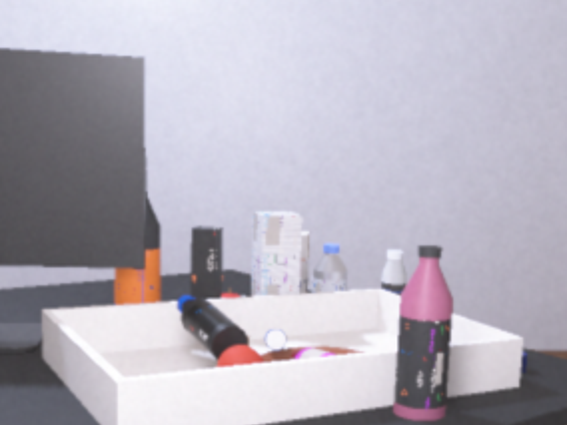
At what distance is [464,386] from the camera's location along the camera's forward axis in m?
1.211

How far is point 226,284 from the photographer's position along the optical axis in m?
2.011

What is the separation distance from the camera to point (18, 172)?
1422 mm

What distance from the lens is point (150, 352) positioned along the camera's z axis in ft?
4.564

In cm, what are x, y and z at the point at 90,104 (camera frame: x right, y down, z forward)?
(-29.6, -16.4, 142.0)

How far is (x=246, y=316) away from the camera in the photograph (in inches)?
58.37

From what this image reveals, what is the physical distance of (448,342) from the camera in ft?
3.614

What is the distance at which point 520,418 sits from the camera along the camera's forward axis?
1.115 m

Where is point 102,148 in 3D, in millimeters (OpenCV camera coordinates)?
(-281, -98, 1428)

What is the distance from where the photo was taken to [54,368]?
1280 millimetres

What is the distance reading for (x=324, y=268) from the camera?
159.4 cm

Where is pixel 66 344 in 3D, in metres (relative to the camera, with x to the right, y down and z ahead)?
(-0.292, 0.179, 1.205)
